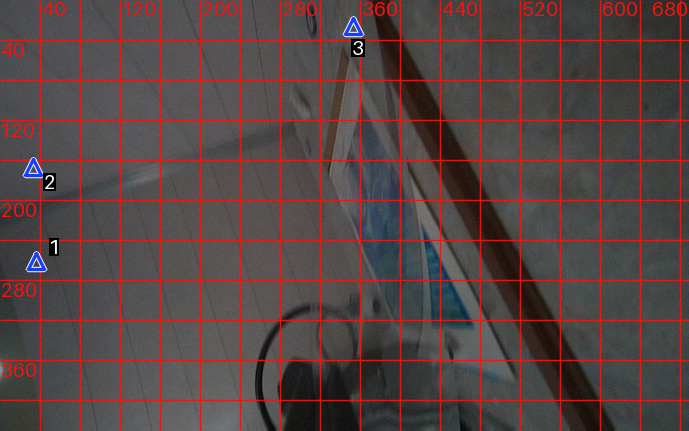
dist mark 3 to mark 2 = 83.6 cm
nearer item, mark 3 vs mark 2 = Mark 3
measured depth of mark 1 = 68.3 cm
